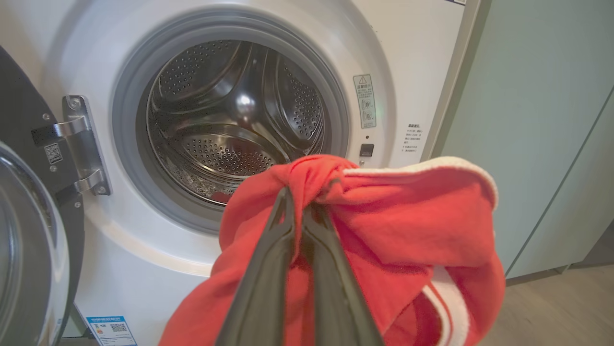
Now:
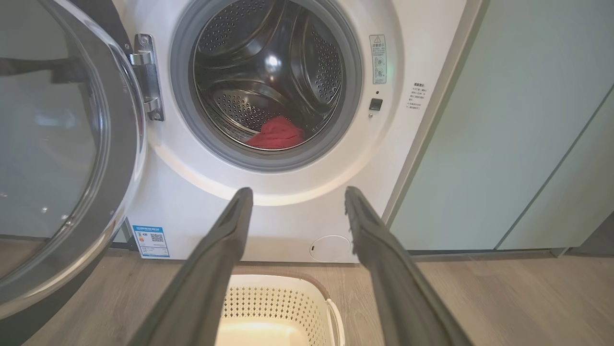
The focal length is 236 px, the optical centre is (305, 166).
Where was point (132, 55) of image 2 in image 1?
[58, 125]
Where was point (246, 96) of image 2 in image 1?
[219, 139]
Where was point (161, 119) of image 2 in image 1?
[107, 193]
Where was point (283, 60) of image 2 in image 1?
[256, 99]
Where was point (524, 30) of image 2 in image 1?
[517, 58]
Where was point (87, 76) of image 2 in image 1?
out of view
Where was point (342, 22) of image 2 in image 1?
[321, 64]
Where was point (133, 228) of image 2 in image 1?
[87, 320]
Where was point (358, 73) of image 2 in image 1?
[343, 118]
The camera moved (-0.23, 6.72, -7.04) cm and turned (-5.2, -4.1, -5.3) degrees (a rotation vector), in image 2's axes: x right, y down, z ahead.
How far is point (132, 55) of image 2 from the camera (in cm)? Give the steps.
Match in image 1: (58, 125)
Lens distortion: too large to triangulate
Depth ≈ 34.1 cm
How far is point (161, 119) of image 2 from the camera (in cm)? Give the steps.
Match in image 1: (107, 193)
Lens distortion: small
Without the rotation = (107, 193) rotated by (5.2, 4.1, 5.3) degrees = (134, 154)
Disparity in y = 154 - 119 = 35 px
Pixels from centre = 154 - 166 = -12 px
Depth = (focal length * move down - pixels from centre * move ahead) / disparity = (236 * 6.72 - (-12) * (-7.04)) / 35 = (1585.92 - 84.48) / 35 = 1501.44 / 35 = 42.9 cm
